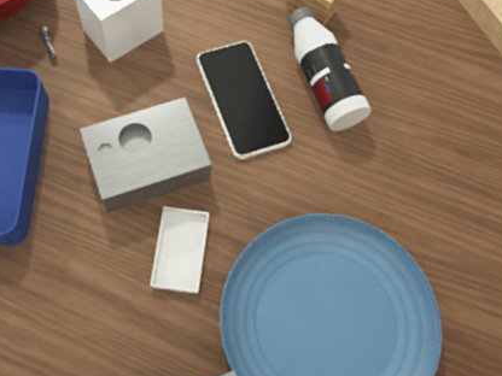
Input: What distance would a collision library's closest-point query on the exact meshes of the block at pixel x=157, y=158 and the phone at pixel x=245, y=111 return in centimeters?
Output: 3.4
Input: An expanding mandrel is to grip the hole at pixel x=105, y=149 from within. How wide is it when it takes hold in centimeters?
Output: 1.4
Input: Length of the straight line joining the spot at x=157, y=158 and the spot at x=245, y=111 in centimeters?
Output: 12.6
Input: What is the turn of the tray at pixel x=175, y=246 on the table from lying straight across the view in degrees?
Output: 84
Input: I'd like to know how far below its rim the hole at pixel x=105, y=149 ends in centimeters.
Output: 0.3
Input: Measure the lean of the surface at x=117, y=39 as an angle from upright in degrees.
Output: 0
